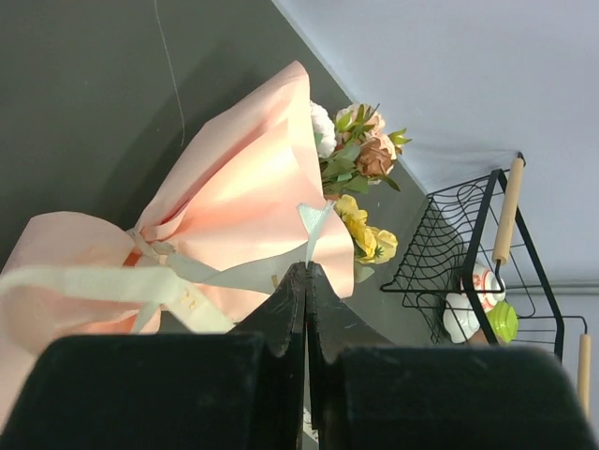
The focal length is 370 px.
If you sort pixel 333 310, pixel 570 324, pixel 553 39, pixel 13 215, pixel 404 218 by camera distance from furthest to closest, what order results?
pixel 570 324 > pixel 404 218 > pixel 553 39 > pixel 13 215 > pixel 333 310

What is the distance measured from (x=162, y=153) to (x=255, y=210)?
0.396ft

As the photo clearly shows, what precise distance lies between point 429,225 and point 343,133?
35.8cm

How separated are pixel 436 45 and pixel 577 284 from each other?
29.00 inches

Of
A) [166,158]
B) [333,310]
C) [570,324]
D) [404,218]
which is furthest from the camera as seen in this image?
[570,324]

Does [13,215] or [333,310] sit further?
[13,215]

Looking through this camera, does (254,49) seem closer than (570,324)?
Yes

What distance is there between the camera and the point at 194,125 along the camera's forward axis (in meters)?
0.401

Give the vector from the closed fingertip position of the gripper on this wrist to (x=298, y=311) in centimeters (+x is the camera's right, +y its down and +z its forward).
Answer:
(-0.3, 0.3, -5.6)

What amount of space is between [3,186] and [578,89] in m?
0.693

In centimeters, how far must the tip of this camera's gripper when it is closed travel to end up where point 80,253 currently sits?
18.6

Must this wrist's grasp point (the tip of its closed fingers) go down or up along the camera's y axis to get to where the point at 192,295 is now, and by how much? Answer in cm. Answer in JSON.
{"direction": "down", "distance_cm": 3.1}

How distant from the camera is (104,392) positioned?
0.031 meters

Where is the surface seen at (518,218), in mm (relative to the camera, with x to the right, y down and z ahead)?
(428, -13, 723)

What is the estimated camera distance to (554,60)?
50.0 centimetres

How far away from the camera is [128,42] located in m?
0.362

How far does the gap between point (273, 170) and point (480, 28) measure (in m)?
0.377

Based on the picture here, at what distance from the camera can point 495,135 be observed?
628 mm

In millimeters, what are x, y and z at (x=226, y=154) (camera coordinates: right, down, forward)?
(-67, -61, 315)

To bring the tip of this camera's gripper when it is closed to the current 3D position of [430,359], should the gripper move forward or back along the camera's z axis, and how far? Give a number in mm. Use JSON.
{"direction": "back", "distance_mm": 117}

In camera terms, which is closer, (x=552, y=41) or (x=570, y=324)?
(x=552, y=41)

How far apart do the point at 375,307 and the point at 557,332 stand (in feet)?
1.671

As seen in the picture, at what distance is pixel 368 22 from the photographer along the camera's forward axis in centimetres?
53.5

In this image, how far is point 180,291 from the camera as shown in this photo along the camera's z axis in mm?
252

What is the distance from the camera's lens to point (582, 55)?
0.484m

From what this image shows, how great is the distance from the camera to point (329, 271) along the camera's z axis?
34.6cm

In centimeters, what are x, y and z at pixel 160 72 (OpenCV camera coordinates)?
(-15.1, -16.1, 38.2)
